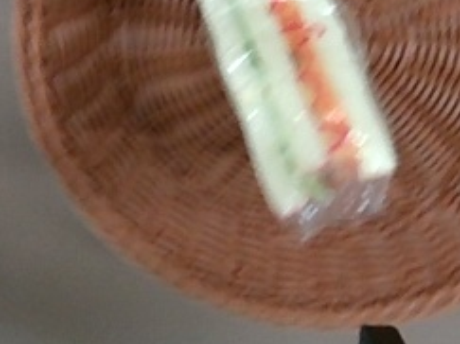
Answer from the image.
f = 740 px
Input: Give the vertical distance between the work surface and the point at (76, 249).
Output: around 0.000 m
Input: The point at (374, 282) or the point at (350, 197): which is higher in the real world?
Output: the point at (350, 197)
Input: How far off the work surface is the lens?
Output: around 0.370 m
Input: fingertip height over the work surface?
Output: around 0.236 m
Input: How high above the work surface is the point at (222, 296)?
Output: around 0.053 m
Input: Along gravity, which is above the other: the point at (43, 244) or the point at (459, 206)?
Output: the point at (459, 206)
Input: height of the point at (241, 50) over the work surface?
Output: around 0.089 m
